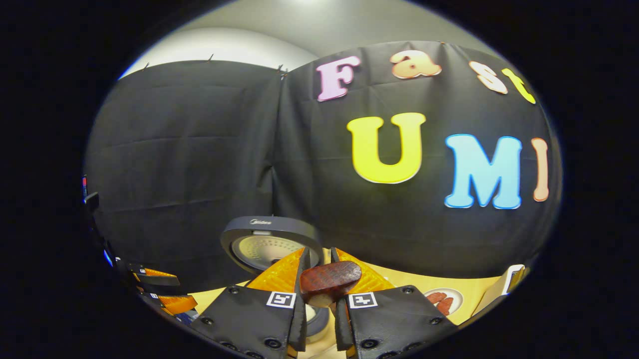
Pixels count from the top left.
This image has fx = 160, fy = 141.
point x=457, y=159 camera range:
41.9 cm
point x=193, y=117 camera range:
72.7 cm
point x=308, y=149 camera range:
87.3 cm
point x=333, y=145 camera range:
76.8 cm
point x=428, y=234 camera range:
49.8 cm
